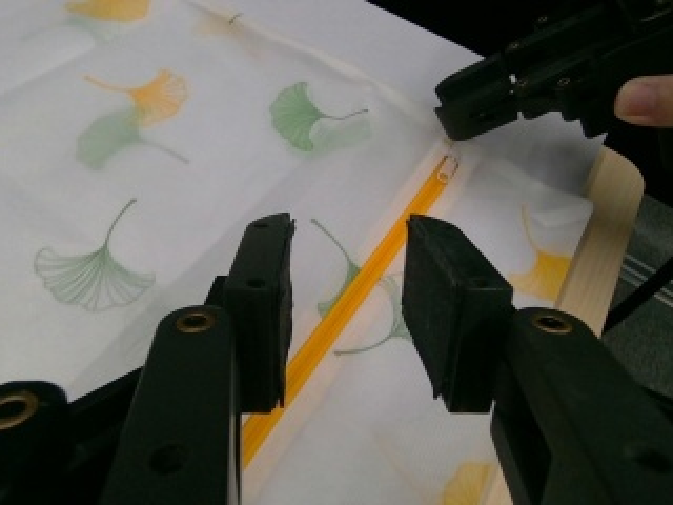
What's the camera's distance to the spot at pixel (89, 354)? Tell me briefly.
That's 189 mm.
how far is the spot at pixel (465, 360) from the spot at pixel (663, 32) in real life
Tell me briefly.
It comes to 220 mm.
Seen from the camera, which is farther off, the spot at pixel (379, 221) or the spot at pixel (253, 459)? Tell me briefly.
The spot at pixel (379, 221) is further away.
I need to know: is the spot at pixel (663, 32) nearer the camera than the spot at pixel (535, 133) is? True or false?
true
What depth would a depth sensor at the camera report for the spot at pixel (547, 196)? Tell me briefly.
294 mm from the camera.
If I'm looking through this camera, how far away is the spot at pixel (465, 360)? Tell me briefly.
Roughly 83 mm from the viewpoint.
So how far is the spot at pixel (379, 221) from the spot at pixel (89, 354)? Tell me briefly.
About 157 mm, straight-line.
